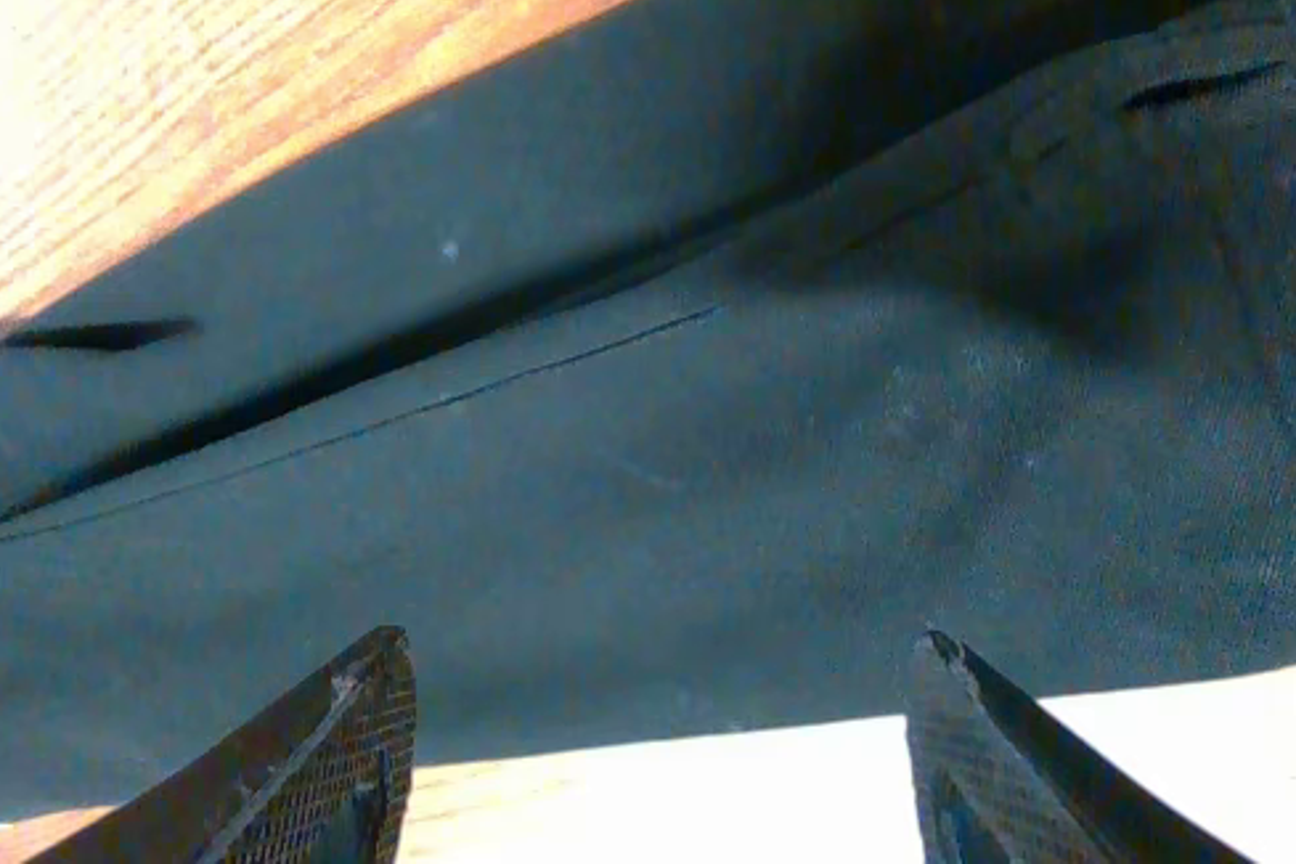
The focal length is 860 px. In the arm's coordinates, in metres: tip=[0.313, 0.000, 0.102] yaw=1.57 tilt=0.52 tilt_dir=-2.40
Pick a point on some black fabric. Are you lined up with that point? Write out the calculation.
Black fabric: at (867, 308)
Where the gripper would land: (837, 513)
Offset right in the picture: about 0.006 m
Offset up in the picture: about 0.047 m
Picture right, in the arm's axes = (cos(yaw), sin(yaw)) = (cos(1.57), sin(1.57)) = (0.001, 1.000)
Picture up, in the arm's axes = (-sin(yaw), cos(yaw)) = (-1.000, 0.001)
Move = offset right * picture right + offset up * picture up = 0.006 * (0.001, 1.000) + 0.047 * (-1.000, 0.001) = (-0.047, 0.006) m
Target = tip + move = (0.313, 0.000) + (-0.047, 0.006) = (0.266, 0.006) m
Length of the move = sqrt((-0.047)^2 + 0.006^2) = 0.047 m
Lined up (within 0.02 m)? 0.047 >= 0.02, so no
